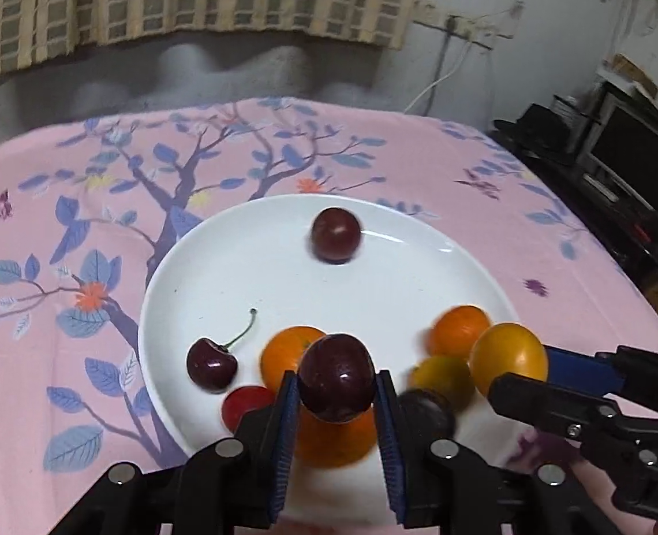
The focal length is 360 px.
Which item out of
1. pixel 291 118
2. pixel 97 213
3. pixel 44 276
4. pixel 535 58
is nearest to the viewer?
pixel 44 276

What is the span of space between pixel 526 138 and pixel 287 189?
102.5 cm

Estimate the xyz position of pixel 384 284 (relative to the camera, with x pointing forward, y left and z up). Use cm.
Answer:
(27.4, -4.3, -1.3)

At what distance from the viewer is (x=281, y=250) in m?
0.273

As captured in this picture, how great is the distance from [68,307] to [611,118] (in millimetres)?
1669

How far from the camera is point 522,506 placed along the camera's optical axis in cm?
5.5

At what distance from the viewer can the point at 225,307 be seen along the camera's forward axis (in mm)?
228

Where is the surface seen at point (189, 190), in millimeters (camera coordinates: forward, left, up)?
(307, 129, 72)

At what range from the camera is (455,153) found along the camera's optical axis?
1.678 ft

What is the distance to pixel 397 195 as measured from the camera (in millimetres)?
382

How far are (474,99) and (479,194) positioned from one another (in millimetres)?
853

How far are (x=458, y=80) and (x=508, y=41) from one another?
10.54 inches

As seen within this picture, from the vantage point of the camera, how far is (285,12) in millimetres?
692

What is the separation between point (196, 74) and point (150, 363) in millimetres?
838

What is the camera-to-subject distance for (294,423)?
0.334 feet

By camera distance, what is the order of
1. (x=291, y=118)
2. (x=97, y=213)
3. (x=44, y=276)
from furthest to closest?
(x=291, y=118)
(x=97, y=213)
(x=44, y=276)

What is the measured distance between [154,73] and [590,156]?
1.563 m

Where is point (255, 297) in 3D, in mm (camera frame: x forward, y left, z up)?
(240, 51, -20)

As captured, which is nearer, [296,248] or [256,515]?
[256,515]

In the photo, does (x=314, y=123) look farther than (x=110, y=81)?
No

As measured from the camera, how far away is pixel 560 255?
0.362 meters

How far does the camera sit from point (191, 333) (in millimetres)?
204

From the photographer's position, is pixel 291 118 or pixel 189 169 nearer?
pixel 189 169
